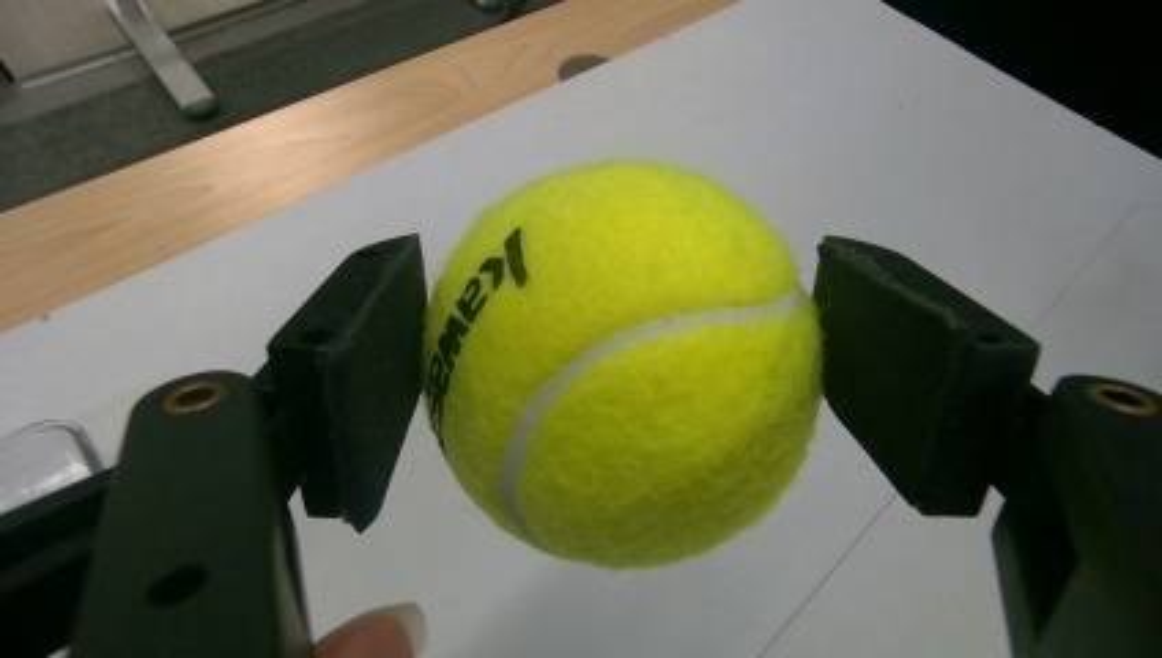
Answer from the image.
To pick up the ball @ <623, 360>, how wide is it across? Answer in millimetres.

54 mm wide.

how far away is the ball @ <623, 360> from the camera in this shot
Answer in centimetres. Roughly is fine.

About 7 cm.

